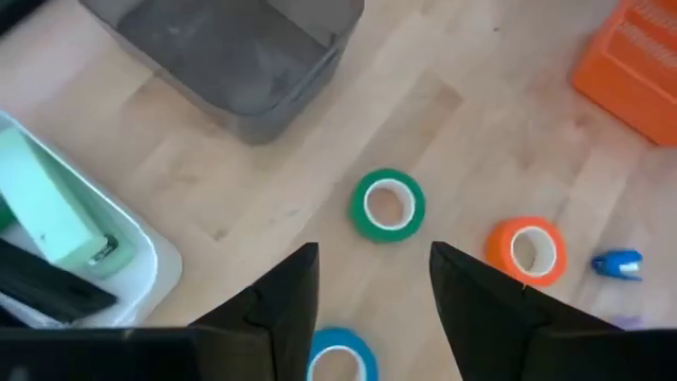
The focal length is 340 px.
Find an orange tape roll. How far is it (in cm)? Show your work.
Position in the image: (534, 228)
Edge pixels: (494, 229), (564, 268)
Apparent size = sqrt((564 - 494)**2 + (268 - 229)**2) = 80 px
True size ~ 6.6 cm
Depth = focal length * true size / apparent size = 340 * 6.6 / 80 = 28.1 cm
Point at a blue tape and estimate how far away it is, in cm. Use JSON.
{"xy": [332, 339], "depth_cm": 25.2}
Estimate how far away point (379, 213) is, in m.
0.302
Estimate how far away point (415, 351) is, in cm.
28.1
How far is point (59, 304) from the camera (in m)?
0.219
